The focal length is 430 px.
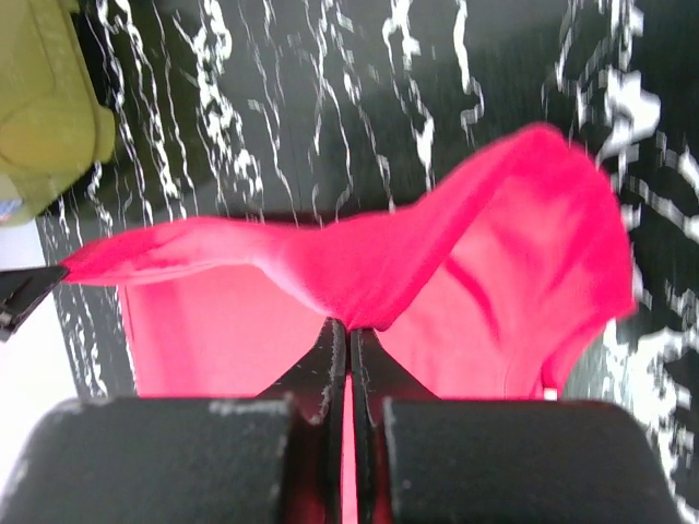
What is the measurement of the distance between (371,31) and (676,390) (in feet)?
1.028

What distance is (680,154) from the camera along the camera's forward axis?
0.230m

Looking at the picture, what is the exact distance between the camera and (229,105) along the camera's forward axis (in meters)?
0.413

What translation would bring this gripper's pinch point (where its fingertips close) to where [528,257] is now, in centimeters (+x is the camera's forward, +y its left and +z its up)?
(12.9, -11.6, 2.6)

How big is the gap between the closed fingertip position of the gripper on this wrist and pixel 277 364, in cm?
31.1

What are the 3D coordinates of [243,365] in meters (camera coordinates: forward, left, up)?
(0.472, 0.122, -0.109)

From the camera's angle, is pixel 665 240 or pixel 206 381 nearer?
pixel 665 240

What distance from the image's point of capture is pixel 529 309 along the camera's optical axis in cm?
28.4

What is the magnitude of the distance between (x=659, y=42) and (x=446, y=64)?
12.1 centimetres

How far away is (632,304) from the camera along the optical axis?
0.251 m

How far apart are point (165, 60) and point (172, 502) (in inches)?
20.55

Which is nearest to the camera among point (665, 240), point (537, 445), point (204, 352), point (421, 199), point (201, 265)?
point (537, 445)

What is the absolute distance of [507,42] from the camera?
0.268 m

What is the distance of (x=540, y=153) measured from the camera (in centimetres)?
25.3

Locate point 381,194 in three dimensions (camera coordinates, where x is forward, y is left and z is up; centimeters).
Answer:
(33.7, -2.2, 5.7)

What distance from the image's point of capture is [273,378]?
447 millimetres

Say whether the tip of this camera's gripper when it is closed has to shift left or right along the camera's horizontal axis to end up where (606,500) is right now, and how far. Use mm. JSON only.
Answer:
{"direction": "right", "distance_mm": 19}

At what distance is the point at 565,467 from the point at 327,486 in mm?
40

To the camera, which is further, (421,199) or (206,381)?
(206,381)

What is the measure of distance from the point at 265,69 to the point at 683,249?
0.343 m

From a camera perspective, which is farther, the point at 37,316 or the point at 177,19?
the point at 37,316

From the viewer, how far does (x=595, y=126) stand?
249 millimetres

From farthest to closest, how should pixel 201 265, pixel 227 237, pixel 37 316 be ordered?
pixel 37 316, pixel 201 265, pixel 227 237

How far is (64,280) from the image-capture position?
1.686 feet

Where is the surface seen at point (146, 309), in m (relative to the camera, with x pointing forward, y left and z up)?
(0.564, 0.274, -0.057)

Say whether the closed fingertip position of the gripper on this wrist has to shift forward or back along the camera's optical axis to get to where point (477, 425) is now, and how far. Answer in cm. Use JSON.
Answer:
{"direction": "back", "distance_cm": 11.6}

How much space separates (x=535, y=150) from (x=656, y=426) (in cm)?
18.4
